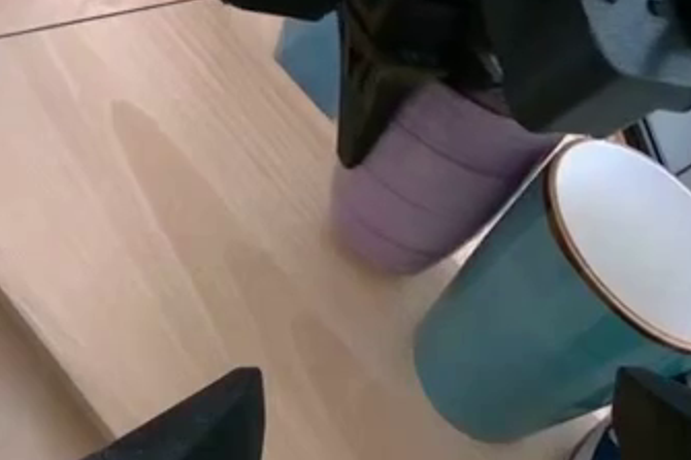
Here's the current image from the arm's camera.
[request] Tell me how much farther the gripper must advance to line up with the lilac ribbed mug located at 421,180. Tell me briefly.
[reply] 7.0 inches forward.
